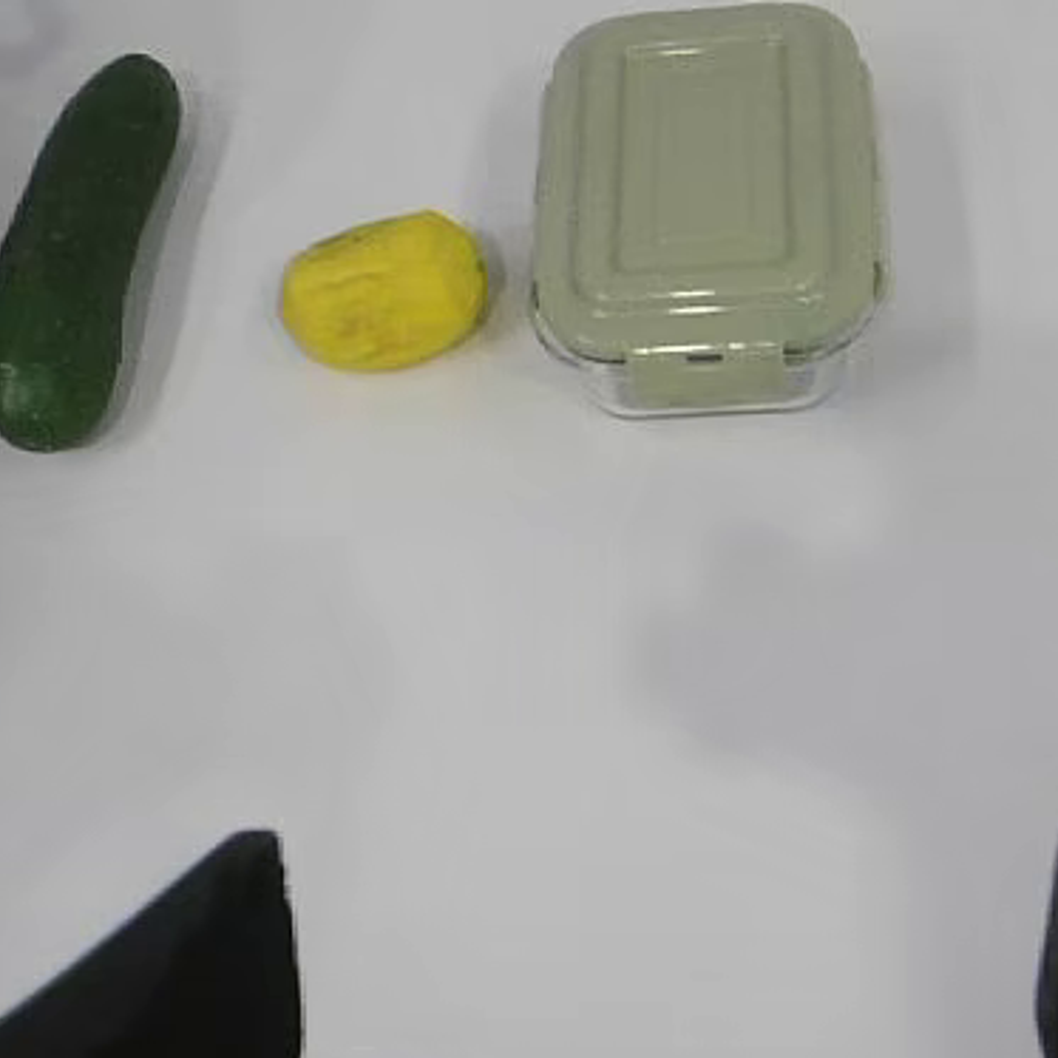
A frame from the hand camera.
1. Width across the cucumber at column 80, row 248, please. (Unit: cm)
5.4 cm
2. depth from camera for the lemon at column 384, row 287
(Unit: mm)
449 mm
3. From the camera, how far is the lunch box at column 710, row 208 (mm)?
422 mm
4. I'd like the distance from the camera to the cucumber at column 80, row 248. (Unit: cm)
47.6 cm
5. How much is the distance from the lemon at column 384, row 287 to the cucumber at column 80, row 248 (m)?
0.113 m
